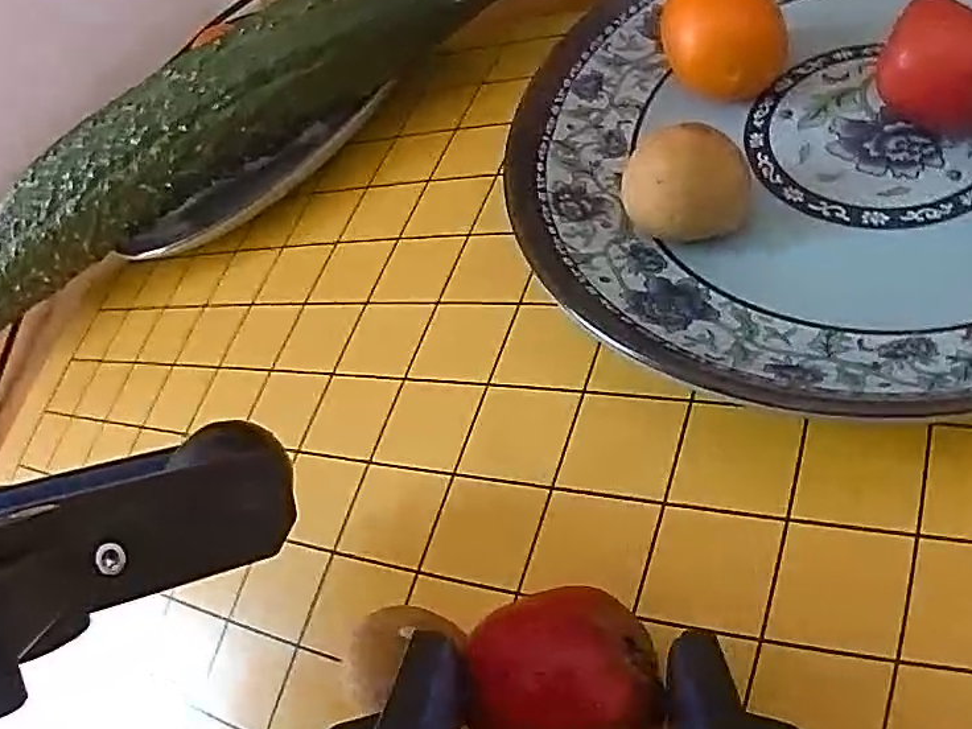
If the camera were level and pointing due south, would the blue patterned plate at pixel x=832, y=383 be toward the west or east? west
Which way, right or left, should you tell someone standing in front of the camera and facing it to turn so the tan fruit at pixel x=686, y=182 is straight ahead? left
